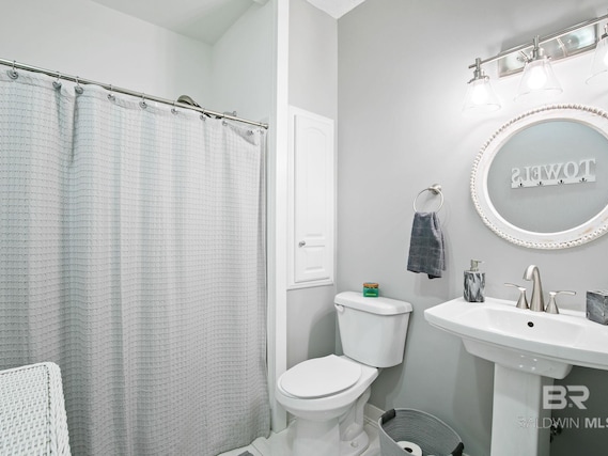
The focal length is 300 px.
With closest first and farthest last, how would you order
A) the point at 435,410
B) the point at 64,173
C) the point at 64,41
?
the point at 64,173, the point at 435,410, the point at 64,41

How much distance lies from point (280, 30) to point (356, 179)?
96cm

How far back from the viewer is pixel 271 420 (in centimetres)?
172

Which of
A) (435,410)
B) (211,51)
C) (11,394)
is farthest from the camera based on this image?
(211,51)

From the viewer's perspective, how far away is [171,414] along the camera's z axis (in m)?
1.39

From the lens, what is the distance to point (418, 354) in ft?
5.23

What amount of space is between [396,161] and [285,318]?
1.10 metres

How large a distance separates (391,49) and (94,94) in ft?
5.01

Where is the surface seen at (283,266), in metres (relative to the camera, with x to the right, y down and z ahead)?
(-0.12, 0.22, 1.74)

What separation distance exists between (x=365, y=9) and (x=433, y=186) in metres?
1.23

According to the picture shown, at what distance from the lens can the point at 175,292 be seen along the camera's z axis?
4.69 ft

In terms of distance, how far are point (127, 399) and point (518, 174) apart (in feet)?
6.31

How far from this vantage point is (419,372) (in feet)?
5.21

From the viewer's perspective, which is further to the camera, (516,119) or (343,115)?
(343,115)

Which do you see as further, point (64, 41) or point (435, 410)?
point (64, 41)

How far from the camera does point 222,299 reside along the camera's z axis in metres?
1.60

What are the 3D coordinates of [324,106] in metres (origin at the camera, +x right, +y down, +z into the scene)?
(0.13, -0.80, 1.98)

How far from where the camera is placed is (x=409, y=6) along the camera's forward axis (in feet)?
5.40

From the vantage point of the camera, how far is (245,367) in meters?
1.64

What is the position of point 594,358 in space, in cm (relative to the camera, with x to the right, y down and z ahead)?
(76, 34, 78)

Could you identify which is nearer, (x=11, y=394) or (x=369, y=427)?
(x=11, y=394)

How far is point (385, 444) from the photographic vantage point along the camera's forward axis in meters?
1.30

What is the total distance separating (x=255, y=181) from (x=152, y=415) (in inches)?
48.3
